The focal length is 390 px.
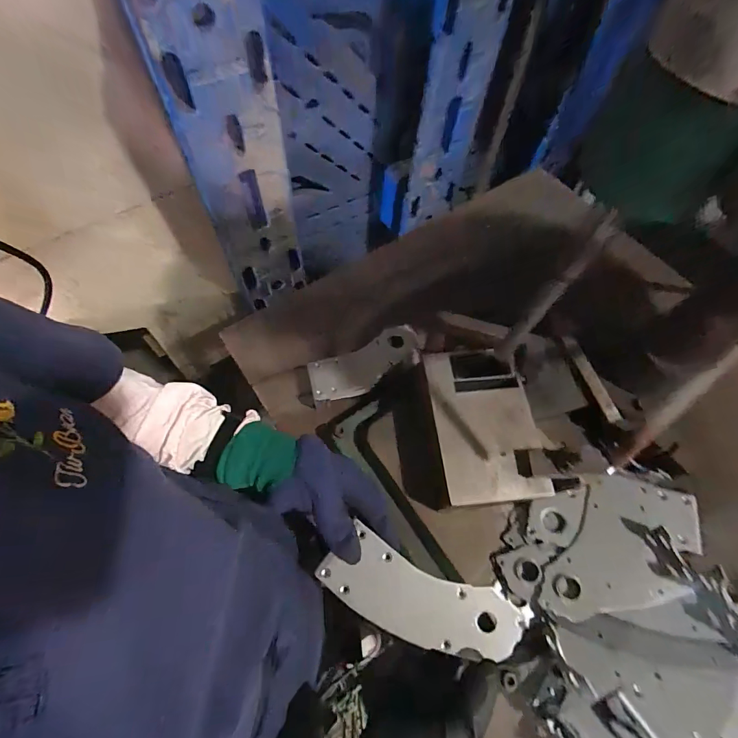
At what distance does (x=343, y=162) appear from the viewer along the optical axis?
2.772ft

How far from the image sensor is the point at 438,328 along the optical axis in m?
0.507

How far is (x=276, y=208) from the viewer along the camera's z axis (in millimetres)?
705

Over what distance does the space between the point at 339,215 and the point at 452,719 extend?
37.12 inches

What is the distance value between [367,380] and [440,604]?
31.2cm

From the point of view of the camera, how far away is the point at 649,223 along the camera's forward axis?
65.0 cm

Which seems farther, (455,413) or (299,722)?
(455,413)

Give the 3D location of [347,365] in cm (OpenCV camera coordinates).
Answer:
(-3.3, -0.6, 58.2)

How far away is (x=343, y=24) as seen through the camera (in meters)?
0.621

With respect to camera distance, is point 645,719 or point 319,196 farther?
point 319,196

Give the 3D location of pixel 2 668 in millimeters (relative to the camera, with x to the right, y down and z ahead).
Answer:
(-131, 107, 137)

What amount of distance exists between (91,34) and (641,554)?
0.926 m

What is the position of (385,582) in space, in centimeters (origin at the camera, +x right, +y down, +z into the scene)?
(1.5, 19.1, 34.9)

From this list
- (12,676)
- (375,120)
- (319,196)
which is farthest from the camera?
(319,196)

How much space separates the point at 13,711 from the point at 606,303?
0.800m

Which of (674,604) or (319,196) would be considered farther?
(319,196)

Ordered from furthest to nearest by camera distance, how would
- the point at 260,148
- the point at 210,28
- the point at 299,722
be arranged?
the point at 260,148
the point at 210,28
the point at 299,722

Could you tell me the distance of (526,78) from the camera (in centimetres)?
86.9

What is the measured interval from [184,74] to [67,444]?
0.494m

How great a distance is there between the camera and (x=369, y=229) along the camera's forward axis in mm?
1057

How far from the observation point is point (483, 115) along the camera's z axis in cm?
85.1

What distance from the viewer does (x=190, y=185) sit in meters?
0.745

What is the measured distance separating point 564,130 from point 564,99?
71mm
